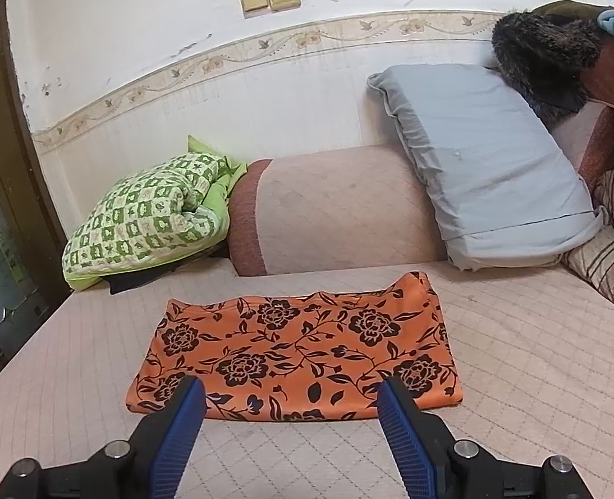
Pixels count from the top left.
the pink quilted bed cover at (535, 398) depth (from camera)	13.6 inches.
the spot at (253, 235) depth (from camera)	31.3 inches.
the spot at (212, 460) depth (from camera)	13.8 inches.
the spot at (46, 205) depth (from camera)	43.1 inches.
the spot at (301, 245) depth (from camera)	30.5 inches.
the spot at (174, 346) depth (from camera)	21.1 inches.
